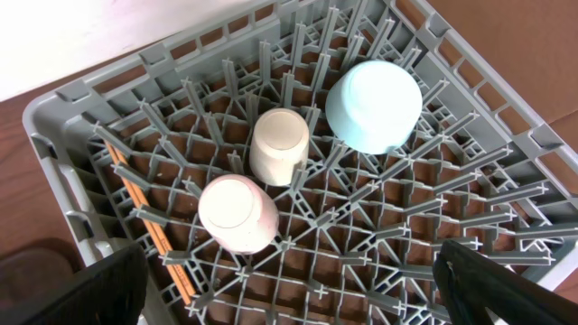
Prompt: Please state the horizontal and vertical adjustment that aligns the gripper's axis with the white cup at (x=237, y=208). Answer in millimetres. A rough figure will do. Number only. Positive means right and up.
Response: -43, -71

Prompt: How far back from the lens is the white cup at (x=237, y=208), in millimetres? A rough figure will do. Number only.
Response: 252

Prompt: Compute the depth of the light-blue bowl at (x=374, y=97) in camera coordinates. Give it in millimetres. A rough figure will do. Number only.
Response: 336

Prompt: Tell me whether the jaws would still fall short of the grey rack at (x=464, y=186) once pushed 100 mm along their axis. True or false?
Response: true

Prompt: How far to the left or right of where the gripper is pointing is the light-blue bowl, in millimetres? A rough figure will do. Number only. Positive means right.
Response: 99

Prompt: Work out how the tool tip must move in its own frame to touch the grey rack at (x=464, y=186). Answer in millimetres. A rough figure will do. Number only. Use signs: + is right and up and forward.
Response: 238, -122, 272

